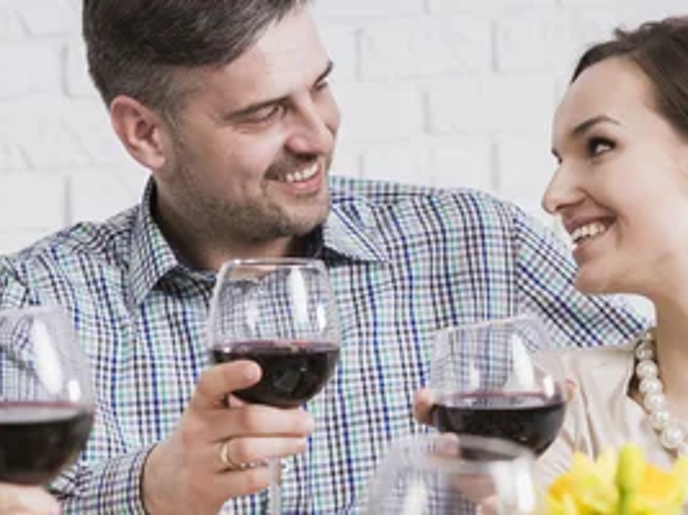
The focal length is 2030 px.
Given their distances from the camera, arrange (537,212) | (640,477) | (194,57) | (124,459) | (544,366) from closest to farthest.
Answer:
(640,477) → (544,366) → (124,459) → (194,57) → (537,212)

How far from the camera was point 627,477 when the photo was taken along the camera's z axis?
1.35 meters

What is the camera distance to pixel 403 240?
269 cm

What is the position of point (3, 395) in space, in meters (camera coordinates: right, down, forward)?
(-0.26, 0.11, 1.58)

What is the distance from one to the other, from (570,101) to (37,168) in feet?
2.84

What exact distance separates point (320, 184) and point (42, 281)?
1.23 feet

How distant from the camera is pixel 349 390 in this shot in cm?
258

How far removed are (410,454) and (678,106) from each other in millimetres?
1161

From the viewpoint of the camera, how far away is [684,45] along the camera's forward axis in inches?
90.8

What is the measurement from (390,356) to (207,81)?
429mm

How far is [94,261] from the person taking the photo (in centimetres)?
261

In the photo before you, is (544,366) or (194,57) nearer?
(544,366)

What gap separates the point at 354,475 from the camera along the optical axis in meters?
2.56

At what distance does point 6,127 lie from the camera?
9.28 feet

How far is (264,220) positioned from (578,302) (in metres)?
0.43

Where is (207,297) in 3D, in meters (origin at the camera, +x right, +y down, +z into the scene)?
(-0.18, 0.05, 2.61)

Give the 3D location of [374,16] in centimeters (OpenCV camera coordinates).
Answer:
(5, -35, 299)

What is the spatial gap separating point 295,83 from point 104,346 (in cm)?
41

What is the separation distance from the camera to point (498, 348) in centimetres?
178

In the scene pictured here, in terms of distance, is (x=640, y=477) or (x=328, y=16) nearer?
(x=640, y=477)

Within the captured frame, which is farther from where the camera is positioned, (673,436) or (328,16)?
(328,16)

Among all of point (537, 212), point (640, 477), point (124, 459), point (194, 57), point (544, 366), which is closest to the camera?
point (640, 477)

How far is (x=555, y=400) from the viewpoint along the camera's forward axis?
1764 millimetres
